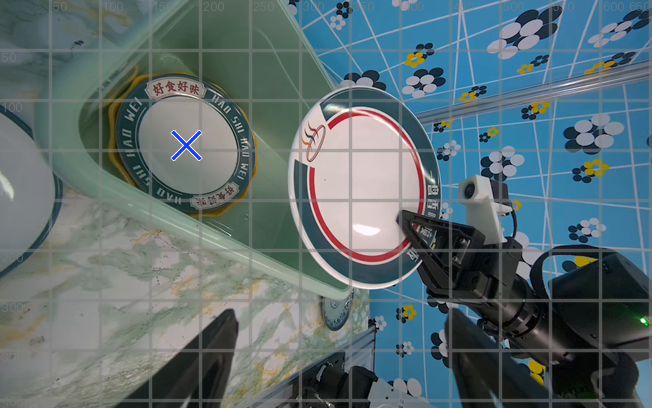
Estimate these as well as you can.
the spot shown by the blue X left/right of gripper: left
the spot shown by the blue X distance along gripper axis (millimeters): 260
